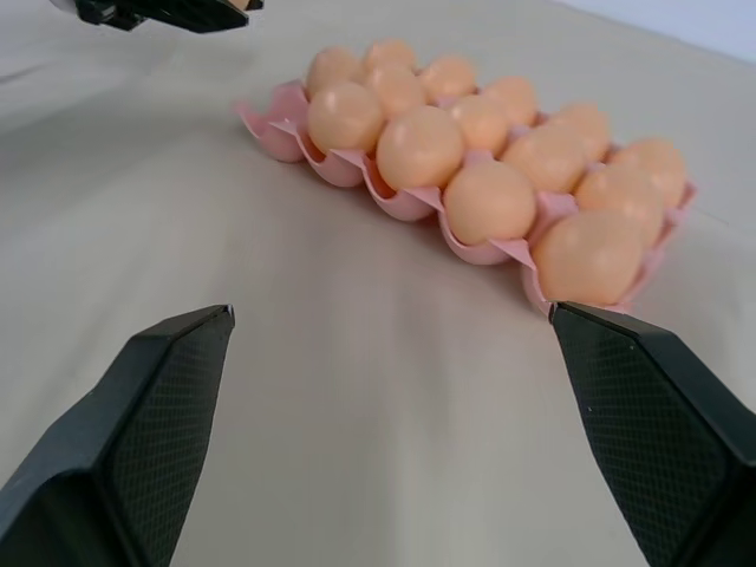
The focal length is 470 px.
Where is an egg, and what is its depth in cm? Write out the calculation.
Position in the image: (421, 144)
Edge pixels: (377, 150), (463, 144)
Size in pixels = √((463 - 377)² + (150 - 144)²) = 86 px
Physical size ≈ 4.1 cm
Depth = focal length · physical size / size in pixels = 470 · 4.1 / 86 = 22.4 cm
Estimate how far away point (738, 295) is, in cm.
22.6
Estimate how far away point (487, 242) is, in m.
0.197
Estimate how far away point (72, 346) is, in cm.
17.6
